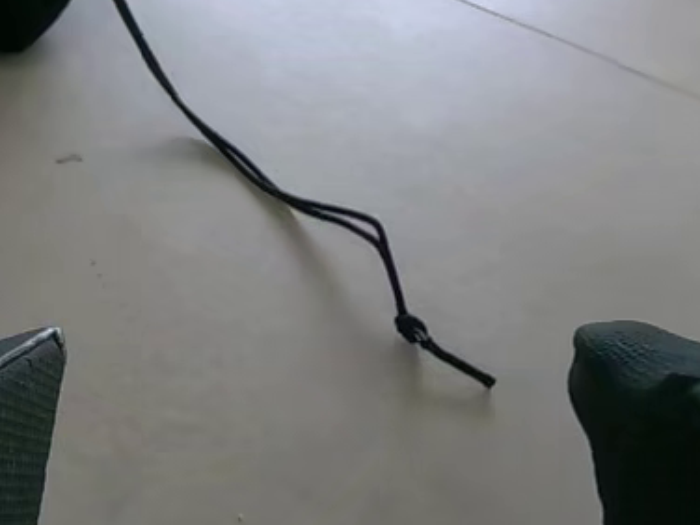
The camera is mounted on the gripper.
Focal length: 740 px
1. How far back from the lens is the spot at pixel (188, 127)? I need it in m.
0.233
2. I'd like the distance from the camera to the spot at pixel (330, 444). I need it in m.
0.157
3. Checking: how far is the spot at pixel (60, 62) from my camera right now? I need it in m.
0.249
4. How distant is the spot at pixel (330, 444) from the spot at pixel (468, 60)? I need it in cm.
18.8
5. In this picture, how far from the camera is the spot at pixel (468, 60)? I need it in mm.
296
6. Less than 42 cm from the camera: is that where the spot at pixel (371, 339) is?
yes
